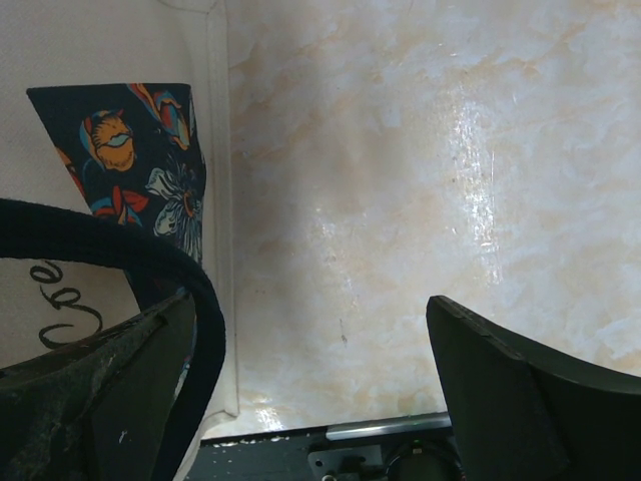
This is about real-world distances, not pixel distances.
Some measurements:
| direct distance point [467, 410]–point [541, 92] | 8.4 inches. |
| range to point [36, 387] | 2.5 inches. |
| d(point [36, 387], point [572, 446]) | 3.6 inches. |
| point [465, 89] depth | 9.7 inches. |
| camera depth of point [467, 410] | 4.4 inches. |
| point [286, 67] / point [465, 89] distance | 4.6 inches. |
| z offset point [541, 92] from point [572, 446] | 6.8 inches. |
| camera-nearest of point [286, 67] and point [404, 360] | Point [286, 67]. |
